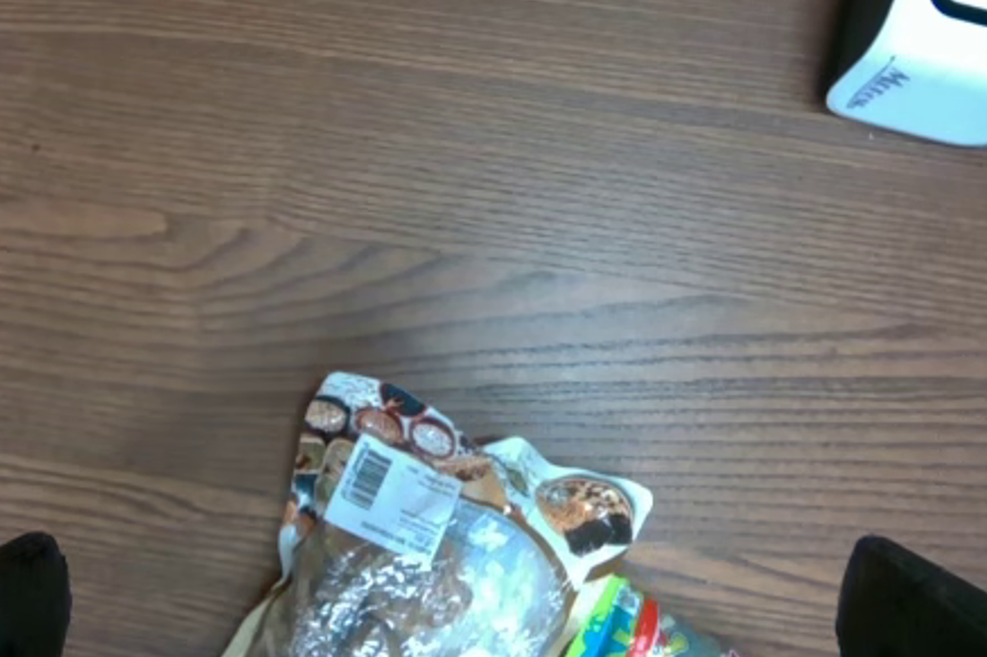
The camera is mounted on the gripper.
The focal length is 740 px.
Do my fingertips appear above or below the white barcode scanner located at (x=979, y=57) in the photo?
The fingertips appear below the white barcode scanner located at (x=979, y=57) in the photo.
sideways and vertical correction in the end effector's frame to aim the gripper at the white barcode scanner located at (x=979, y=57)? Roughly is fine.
Shift 22 centimeters to the right and 4 centimeters up.
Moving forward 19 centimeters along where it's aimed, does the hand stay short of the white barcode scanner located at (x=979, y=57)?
yes
